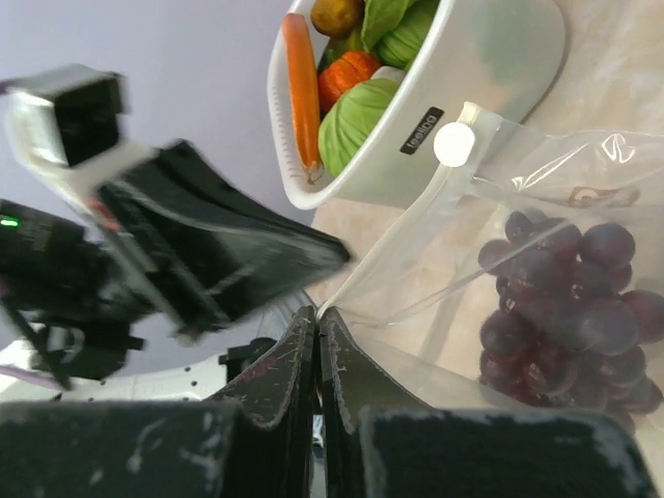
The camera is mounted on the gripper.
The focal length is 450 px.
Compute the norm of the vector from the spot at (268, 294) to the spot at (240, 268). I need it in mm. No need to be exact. 20 millimetres
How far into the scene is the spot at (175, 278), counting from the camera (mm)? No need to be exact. 243 millimetres
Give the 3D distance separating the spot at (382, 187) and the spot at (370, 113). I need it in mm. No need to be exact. 65 millimetres
